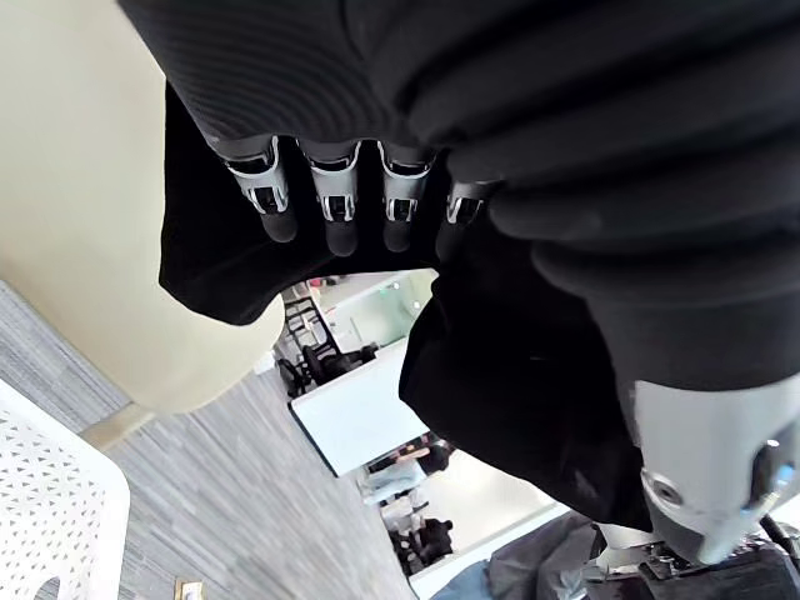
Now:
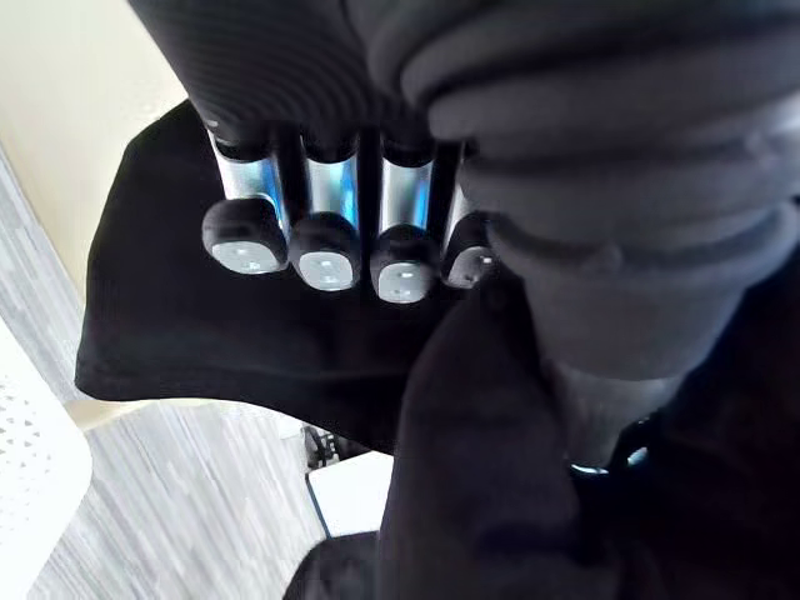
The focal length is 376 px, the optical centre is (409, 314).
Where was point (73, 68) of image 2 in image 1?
[11, 147]
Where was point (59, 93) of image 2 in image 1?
[8, 175]
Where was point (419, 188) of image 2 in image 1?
moved
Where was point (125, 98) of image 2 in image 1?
[68, 161]
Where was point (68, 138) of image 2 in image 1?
[30, 214]
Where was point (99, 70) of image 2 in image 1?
[36, 142]
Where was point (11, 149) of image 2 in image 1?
out of view
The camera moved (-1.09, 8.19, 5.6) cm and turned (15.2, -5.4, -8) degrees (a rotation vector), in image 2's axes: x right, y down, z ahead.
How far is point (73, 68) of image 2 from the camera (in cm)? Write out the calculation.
Same point in image 1: (11, 147)
Lens distortion: small
Without the rotation = (11, 147) rotated by (-15.2, 5.4, 8) degrees = (124, 223)
Parallax in y = 223 - 68 = 155 px
Pixels from centre = 223 - 314 = -91 px
Depth = (focal length · move down - pixels from centre · move ahead) / parallax = (376 · 8.19 - (-91) · 5.6) / 155 = (3079.44 - (-509.6)) / 155 = 3589.04 / 155 = 23.2 cm
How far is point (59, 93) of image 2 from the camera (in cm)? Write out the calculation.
Same point in image 1: (8, 175)
Lens distortion: small
Without the rotation = (8, 175) rotated by (-15.2, 5.4, 8) degrees = (114, 244)
Parallax in y = 244 - 93 = 151 px
Pixels from centre = 244 - 314 = -70 px
Depth = (focal length · move down - pixels from centre · move ahead) / parallax = (376 · 8.19 - (-70) · 5.6) / 151 = (3079.44 - (-392)) / 151 = 3471.44 / 151 = 23.0 cm
